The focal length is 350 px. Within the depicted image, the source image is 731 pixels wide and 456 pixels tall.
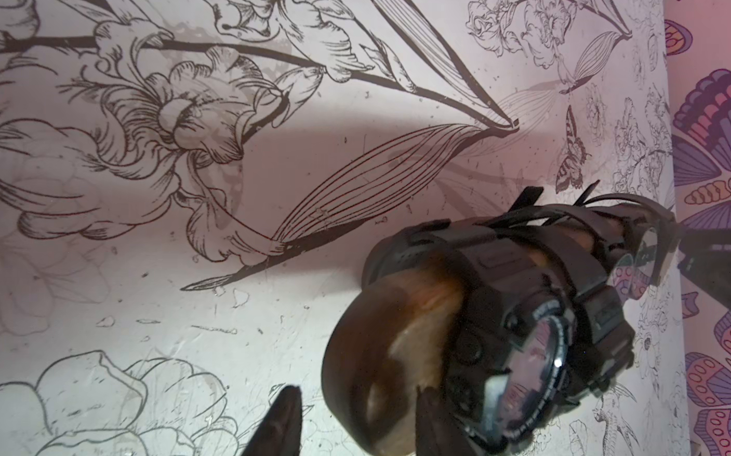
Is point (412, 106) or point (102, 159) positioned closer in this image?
point (102, 159)

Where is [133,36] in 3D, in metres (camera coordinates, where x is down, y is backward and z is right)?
(-0.070, -0.131, -0.090)

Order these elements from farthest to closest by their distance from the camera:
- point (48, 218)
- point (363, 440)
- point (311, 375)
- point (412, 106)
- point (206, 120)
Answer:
point (412, 106)
point (311, 375)
point (206, 120)
point (48, 218)
point (363, 440)

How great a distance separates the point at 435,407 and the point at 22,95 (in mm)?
156

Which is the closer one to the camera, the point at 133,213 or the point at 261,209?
the point at 133,213

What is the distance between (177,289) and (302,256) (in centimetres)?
5.6

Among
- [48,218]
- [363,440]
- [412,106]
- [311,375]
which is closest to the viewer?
[363,440]

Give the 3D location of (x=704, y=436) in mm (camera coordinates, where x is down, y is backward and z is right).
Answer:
(313, -587, 545)

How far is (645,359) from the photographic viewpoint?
0.461 metres

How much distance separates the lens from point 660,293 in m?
0.502

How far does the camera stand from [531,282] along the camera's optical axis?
11.2 centimetres

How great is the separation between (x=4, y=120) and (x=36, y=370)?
0.077 meters

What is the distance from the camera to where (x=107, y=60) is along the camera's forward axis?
126 mm

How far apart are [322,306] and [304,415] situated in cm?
4.9

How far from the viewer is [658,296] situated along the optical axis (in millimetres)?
496

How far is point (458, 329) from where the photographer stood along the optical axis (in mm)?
105

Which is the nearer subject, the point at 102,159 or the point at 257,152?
the point at 102,159

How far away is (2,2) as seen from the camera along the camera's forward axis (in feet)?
0.358

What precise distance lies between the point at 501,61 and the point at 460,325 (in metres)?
0.247

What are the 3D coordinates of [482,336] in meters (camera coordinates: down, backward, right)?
(0.028, -0.101, 0.033)

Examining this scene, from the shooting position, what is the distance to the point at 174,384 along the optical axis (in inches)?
5.54

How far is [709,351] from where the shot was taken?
573 mm

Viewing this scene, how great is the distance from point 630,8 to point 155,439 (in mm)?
664
